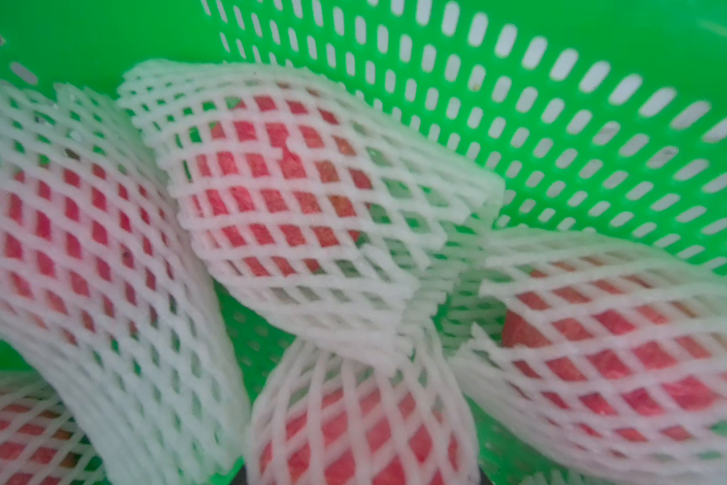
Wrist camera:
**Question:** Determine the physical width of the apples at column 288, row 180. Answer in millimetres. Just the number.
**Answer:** 64

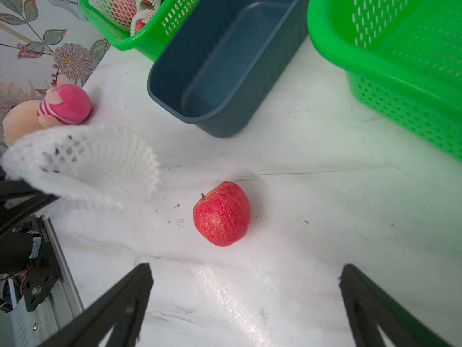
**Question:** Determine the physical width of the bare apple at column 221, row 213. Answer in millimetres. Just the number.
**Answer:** 56

